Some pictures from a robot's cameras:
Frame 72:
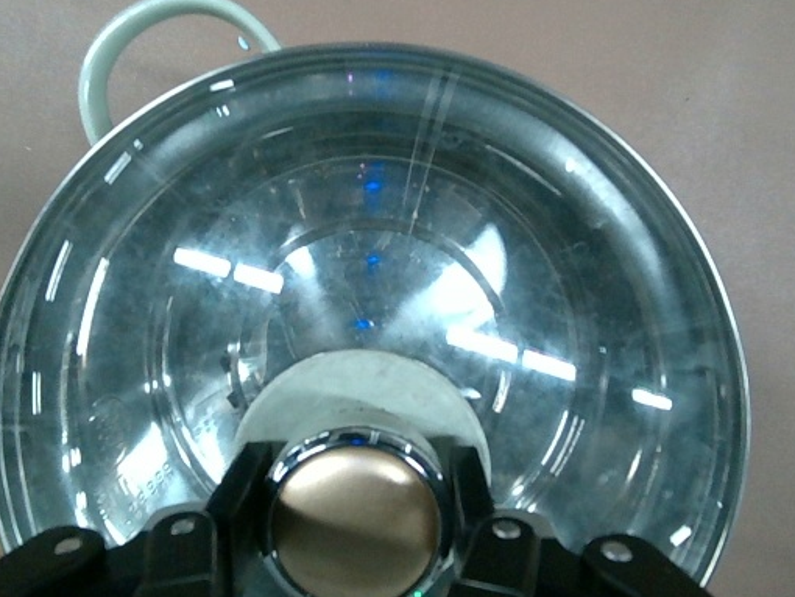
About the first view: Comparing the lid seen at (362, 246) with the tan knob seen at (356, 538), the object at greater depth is the lid.
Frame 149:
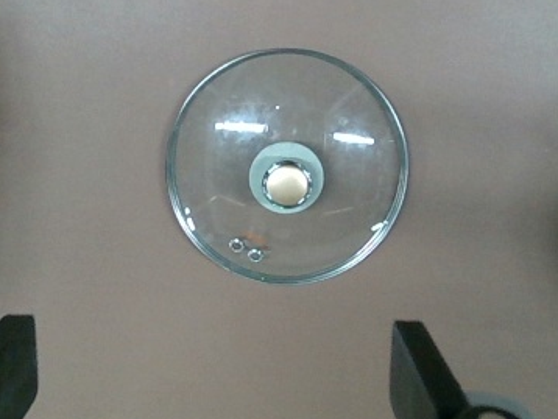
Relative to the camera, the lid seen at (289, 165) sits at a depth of 54 cm.
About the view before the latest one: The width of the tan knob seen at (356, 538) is 4 cm.
